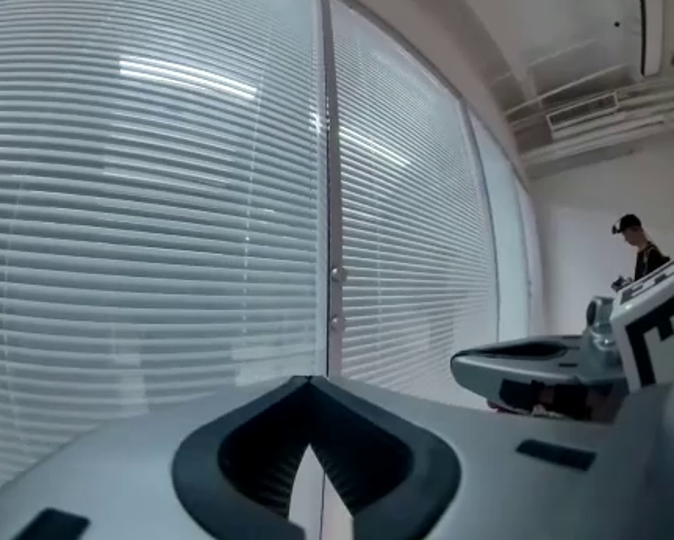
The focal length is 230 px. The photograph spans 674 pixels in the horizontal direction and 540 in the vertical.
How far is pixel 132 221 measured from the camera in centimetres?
25.6

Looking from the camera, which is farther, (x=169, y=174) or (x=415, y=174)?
(x=415, y=174)

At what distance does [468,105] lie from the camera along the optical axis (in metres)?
1.207

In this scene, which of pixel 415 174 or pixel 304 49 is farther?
pixel 415 174

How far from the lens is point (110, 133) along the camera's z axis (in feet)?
0.746

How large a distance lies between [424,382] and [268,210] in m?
0.643

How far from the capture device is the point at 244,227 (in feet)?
1.199

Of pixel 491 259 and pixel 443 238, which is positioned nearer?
pixel 443 238

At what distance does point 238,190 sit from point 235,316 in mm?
211

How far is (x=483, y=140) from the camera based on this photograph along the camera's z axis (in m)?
1.259

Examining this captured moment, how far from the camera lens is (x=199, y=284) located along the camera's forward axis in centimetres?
31.5

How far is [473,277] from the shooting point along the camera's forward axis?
93.3cm

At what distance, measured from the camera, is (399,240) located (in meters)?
0.618

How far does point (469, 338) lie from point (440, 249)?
418mm

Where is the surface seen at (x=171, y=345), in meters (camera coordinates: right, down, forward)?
(-0.234, 0.110, 0.280)

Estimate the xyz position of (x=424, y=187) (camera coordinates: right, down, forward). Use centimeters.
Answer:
(28.7, -26.6, 73.1)

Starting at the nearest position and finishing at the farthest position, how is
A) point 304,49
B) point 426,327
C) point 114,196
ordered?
point 114,196 → point 304,49 → point 426,327

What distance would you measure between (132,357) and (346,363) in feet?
1.255

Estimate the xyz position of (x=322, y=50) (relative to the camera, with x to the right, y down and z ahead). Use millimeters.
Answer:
(-21, -601, 509)

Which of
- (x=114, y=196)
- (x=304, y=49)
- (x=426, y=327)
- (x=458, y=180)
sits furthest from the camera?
(x=458, y=180)

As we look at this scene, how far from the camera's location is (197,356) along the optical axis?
30.2cm

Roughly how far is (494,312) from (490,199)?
1.934ft

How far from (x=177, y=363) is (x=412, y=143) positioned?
85.2 centimetres
